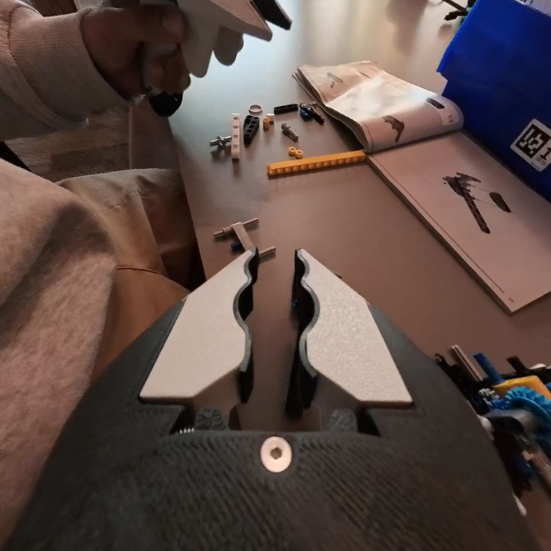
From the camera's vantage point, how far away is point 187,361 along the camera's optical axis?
0.07m

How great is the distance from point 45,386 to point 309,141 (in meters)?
0.29

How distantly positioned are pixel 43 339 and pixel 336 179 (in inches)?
9.83

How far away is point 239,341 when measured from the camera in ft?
0.26

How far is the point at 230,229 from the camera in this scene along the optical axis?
0.695ft

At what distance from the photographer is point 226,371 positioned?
2.75 inches

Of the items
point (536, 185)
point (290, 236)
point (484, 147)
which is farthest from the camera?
point (484, 147)

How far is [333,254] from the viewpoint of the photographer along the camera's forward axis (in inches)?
8.30

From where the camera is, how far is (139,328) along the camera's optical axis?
7.24 inches

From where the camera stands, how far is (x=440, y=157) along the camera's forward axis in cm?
27.0

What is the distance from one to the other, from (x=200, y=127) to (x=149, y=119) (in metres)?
0.61

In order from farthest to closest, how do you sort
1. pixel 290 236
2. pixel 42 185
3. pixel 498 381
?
pixel 290 236 → pixel 42 185 → pixel 498 381

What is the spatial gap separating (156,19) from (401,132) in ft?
0.77

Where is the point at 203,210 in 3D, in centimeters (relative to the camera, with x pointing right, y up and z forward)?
(-6.3, 5.7, 22.9)

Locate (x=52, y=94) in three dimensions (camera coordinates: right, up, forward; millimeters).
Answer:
(-210, 171, 247)

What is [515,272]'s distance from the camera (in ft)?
0.67

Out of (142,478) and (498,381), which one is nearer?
(142,478)

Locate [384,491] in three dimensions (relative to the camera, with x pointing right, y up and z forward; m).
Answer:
(0.019, -0.037, 0.045)

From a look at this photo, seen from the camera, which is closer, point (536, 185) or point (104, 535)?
point (104, 535)

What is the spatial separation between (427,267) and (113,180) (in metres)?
0.33

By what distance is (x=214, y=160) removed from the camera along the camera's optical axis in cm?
26.1

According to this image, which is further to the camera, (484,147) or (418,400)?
(484,147)

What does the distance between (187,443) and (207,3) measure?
0.791ft
